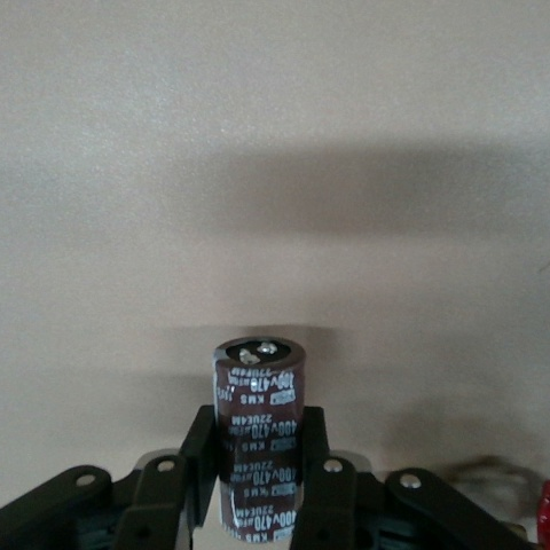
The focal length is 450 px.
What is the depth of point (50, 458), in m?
0.190
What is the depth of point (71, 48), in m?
0.151
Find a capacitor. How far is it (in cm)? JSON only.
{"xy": [257, 369], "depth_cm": 13.1}
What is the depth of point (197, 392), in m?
0.179
